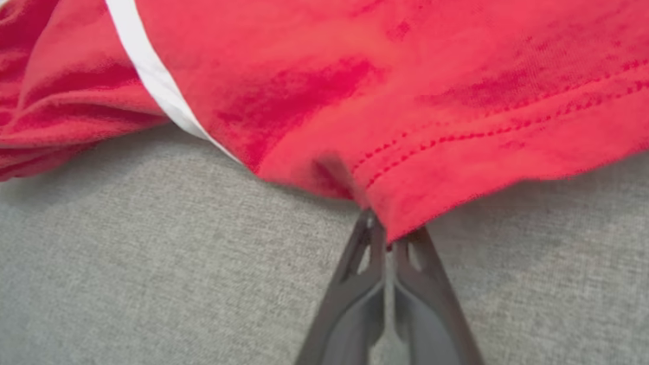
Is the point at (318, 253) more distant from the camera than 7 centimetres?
Yep.

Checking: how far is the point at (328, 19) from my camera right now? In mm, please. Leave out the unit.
131

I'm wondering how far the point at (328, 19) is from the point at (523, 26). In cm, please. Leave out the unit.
6.0

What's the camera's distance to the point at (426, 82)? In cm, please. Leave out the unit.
10.1

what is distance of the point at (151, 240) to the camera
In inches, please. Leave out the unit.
6.4

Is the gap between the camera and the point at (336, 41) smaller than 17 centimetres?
Yep.

